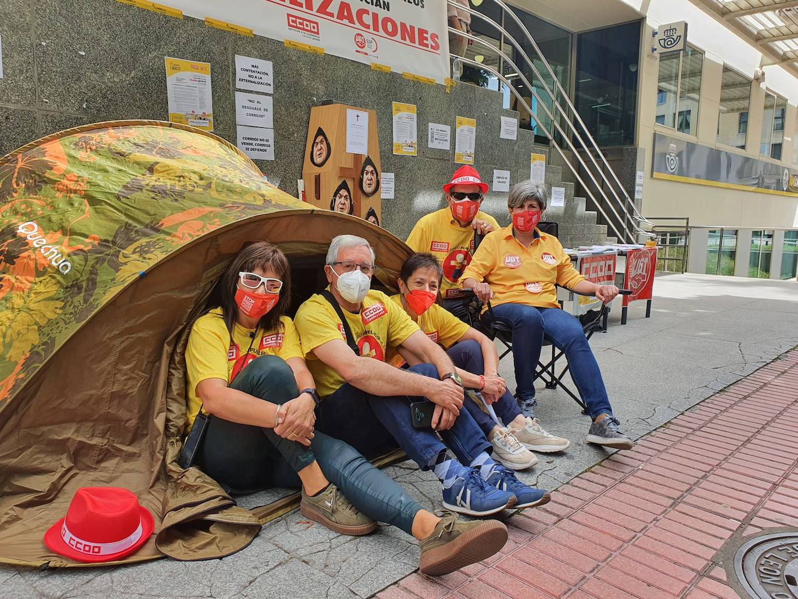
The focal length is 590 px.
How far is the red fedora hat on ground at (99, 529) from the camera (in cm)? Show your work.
Opposite edges: (46, 530), (154, 530)
Physical size ≈ 36.3 cm
Size in the image = 154 − 46 = 108 px
Distance = focal length × physical size / size in the image = 590 × 36.3 / 108 = 198.3 cm
